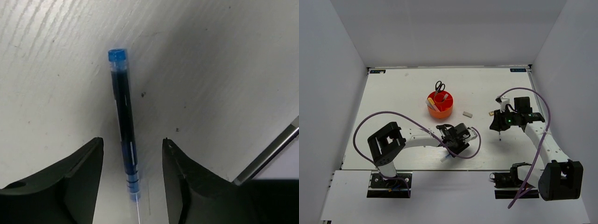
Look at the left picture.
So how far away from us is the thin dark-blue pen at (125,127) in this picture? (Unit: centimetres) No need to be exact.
15
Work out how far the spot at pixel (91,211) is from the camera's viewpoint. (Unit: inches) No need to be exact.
5
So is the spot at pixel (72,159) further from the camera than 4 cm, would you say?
yes
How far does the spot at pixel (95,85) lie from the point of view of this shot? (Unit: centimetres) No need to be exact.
14
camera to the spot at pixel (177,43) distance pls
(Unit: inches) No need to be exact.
5
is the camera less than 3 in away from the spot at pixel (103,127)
no
